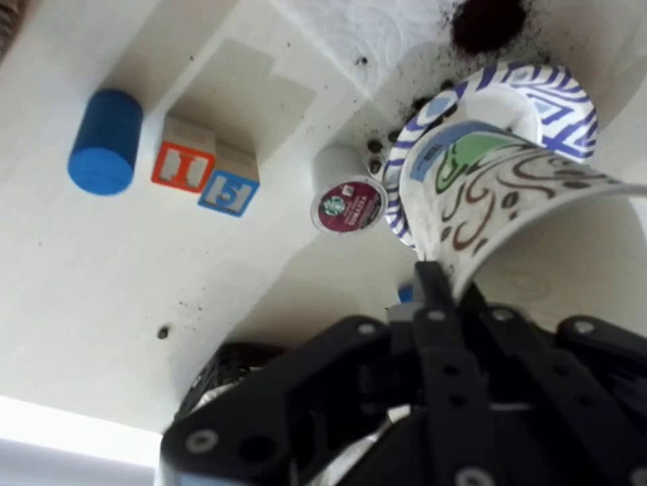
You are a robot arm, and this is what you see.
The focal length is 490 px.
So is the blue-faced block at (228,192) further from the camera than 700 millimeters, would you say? No.
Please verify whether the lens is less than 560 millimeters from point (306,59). Yes.
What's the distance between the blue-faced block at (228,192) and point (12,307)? About 199 millimeters, straight-line.
